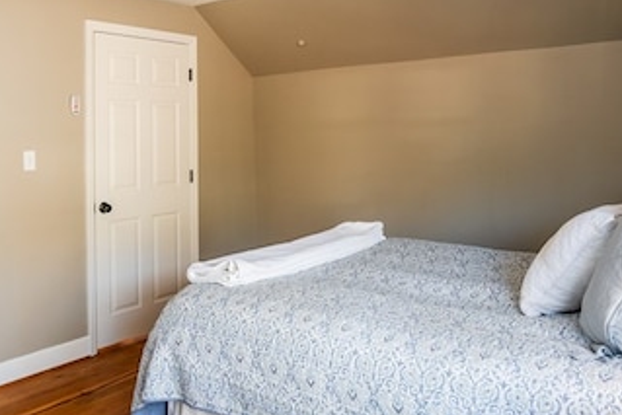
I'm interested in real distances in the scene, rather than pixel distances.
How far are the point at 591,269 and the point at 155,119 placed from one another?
2962mm

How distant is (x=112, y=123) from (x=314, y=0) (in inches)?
61.4

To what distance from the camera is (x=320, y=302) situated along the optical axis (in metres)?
2.31

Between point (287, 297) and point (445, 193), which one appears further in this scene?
point (445, 193)

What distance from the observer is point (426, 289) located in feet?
8.47

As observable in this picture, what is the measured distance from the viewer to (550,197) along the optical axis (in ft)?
13.0

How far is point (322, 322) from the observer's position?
2.14 metres

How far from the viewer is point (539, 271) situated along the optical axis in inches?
88.6

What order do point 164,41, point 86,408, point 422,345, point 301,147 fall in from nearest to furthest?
1. point 422,345
2. point 86,408
3. point 164,41
4. point 301,147

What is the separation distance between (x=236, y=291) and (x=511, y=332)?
1016mm

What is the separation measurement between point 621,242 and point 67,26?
3124mm

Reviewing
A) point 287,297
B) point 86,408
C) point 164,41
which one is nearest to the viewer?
point 287,297

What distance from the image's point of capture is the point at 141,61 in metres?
4.01

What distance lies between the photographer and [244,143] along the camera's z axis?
5068 mm

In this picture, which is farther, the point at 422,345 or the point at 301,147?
the point at 301,147

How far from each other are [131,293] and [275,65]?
2.07 m

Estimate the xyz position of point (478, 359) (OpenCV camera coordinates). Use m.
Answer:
(0.47, 0.42, 1.86)

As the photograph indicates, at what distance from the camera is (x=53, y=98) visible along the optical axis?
351cm

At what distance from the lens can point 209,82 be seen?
4623 mm

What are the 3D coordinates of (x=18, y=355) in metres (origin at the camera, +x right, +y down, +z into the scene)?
(-1.68, 0.84, 3.51)

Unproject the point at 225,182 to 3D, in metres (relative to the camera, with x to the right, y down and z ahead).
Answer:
(-0.70, -0.21, 4.88)

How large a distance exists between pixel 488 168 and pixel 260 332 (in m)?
2.46

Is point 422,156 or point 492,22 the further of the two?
point 422,156
